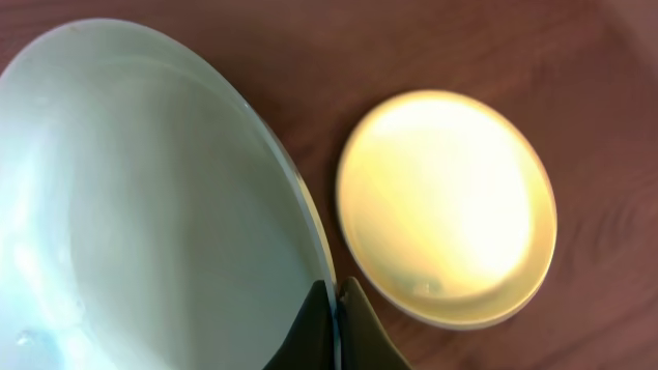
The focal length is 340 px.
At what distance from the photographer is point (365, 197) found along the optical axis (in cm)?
27.6

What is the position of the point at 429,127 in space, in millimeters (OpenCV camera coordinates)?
(91, -52, 304)

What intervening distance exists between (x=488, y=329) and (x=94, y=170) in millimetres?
282

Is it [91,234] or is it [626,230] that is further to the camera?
[626,230]

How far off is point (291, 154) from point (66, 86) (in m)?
0.173

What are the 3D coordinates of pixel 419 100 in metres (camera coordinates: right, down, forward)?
(0.080, -0.076, 0.299)

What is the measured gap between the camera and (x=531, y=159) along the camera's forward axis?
300 mm

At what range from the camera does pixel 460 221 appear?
286 millimetres

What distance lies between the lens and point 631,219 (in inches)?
12.93

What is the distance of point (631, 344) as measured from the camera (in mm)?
284

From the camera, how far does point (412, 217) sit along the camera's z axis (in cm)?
27.8

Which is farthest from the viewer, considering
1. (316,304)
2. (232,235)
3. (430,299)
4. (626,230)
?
(626,230)

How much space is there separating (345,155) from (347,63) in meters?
0.104

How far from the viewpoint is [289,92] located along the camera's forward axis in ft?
0.986

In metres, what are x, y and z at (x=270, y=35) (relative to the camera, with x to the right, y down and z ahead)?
(-0.055, -0.142, 0.317)

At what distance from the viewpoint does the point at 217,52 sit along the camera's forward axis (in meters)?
0.299

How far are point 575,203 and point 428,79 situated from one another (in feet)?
0.609

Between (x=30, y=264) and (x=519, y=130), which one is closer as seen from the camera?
(x=30, y=264)

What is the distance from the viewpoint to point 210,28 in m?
0.306

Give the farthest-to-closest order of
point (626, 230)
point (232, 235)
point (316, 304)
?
point (626, 230) > point (232, 235) > point (316, 304)

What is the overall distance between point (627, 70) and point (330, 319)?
514mm

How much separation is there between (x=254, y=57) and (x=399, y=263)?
220mm

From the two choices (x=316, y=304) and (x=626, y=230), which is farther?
(x=626, y=230)
